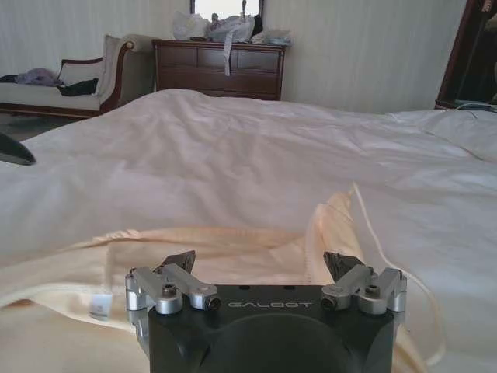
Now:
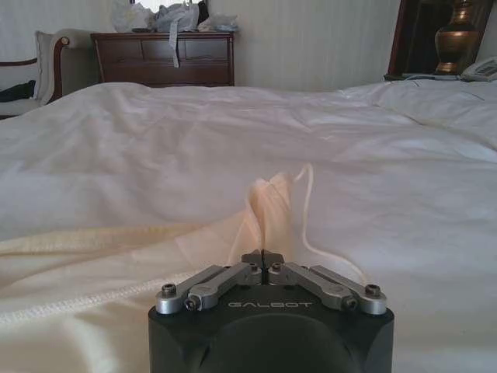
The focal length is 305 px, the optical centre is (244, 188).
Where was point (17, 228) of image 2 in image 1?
[138, 219]
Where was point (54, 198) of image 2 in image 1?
[161, 196]
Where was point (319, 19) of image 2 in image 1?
[372, 38]
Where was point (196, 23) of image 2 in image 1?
[251, 35]
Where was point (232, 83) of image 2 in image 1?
[279, 95]
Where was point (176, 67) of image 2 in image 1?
[227, 75]
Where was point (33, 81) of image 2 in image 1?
[96, 79]
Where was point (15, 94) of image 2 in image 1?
[79, 90]
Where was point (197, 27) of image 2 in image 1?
[251, 39]
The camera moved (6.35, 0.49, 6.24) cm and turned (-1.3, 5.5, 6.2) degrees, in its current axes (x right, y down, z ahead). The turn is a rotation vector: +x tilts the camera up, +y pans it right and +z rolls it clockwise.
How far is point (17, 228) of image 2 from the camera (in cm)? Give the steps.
In image 1: (138, 219)
Lens distortion: small
Corrected for the turn = (138, 219) rotated by (1.3, -5.5, -6.2) degrees = (108, 226)
Shift in x = 108 − 17 = 91 px
Pixels from centre = 108 − 244 = -136 px
Depth = (focal length × move right − pixels from centre × move ahead) ÷ shift = (305 × 6.35 − (-136) × 6.24) ÷ 91 = (1936.75 − (-848.64)) ÷ 91 = 2785.39 ÷ 91 = 30.6 cm
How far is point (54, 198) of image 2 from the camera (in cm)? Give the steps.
In image 1: (161, 196)
Lens distortion: small
Corrected for the turn = (161, 196) rotated by (1.3, -5.5, -6.2) degrees = (130, 200)
Shift in x = 130 − 54 = 76 px
Pixels from centre = 130 − 244 = -114 px
Depth = (focal length × move right − pixels from centre × move ahead) ÷ shift = (305 × 6.35 − (-114) × 6.24) ÷ 76 = (1936.75 − (-711.36)) ÷ 76 = 2648.11 ÷ 76 = 34.8 cm
